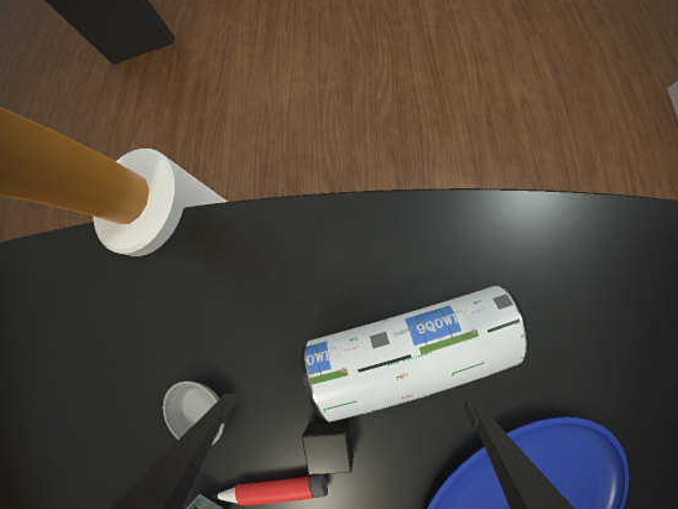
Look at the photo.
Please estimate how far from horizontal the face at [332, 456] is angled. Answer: 0°
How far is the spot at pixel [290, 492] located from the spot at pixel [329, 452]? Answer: 52 millimeters
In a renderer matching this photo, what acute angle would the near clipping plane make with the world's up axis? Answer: 80°
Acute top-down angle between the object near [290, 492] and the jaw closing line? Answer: 16°
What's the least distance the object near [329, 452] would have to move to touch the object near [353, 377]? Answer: 9 millimeters
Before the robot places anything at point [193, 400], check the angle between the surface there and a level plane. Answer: 0°
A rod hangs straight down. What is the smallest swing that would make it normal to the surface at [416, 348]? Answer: 17°
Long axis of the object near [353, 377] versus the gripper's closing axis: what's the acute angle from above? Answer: 17°
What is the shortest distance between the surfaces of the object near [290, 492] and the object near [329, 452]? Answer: 11 millimeters
